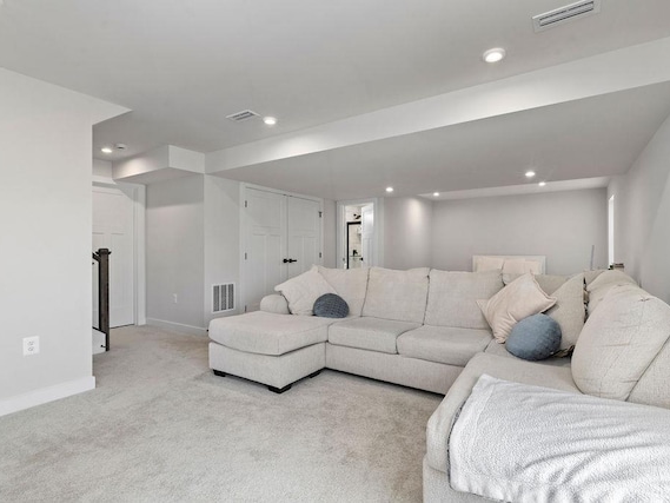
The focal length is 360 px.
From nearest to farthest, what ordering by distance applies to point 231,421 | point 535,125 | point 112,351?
point 231,421 → point 535,125 → point 112,351

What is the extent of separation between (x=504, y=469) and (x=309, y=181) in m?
4.32

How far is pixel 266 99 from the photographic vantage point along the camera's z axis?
2981 millimetres

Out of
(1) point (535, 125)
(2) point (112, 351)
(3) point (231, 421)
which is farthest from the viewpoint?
(2) point (112, 351)

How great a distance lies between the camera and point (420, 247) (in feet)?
26.6

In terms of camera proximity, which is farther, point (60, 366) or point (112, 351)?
point (112, 351)

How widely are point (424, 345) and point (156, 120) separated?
3.17m

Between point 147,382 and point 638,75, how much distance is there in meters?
4.09

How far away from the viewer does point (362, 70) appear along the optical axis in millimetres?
2486

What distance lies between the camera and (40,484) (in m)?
1.72

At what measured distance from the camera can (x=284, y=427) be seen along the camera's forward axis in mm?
2208

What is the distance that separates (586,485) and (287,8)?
2321 mm

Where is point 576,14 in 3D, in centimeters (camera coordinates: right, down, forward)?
(128, -125, 186)

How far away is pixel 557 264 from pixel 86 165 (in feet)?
26.0

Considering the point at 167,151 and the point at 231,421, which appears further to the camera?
the point at 167,151

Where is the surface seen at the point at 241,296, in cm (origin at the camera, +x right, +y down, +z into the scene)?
(-128, 62, 505)

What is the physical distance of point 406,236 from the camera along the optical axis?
742 centimetres

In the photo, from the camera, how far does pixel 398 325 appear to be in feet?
10.2

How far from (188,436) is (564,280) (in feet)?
9.49

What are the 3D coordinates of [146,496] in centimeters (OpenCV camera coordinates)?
(-83, 108, 161)

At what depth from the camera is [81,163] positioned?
2.93m

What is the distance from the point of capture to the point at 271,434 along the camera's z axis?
83.6 inches

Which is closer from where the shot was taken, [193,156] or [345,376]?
[345,376]
